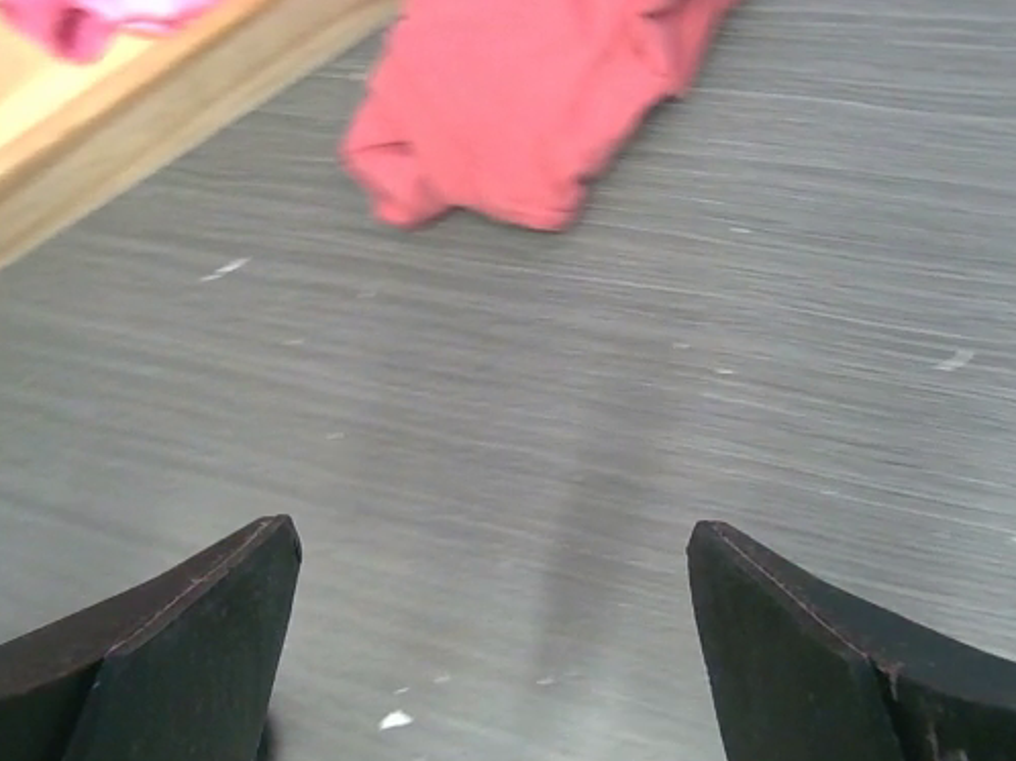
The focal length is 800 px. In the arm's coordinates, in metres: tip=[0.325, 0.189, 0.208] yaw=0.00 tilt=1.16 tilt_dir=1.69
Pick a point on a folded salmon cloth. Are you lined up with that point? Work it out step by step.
Folded salmon cloth: at (533, 66)
Spot straight below the gripper: (615, 606)
Gap right in the picture ≈ -0.021 m
Gap up in the picture ≈ 0.228 m
Picture right, in the arm's axes = (cos(yaw), sin(yaw)) = (cos(0.00), sin(0.00)) = (1.000, 0.000)
Picture up, in the arm's axes = (-sin(yaw), cos(yaw)) = (0.000, 1.000)
Move = gap right × picture right + gap up × picture up = -0.021 × (1.000, 0.000) + 0.228 × (0.000, 1.000) = (-0.021, 0.228) m
Goal = tip + move = (0.325, 0.189) + (-0.021, 0.228) = (0.304, 0.417) m
Length of the move = √((-0.021)² + 0.228²) = 0.229 m
Lined up (within 0.02 m)? 0.229 ≥ 0.02, so no
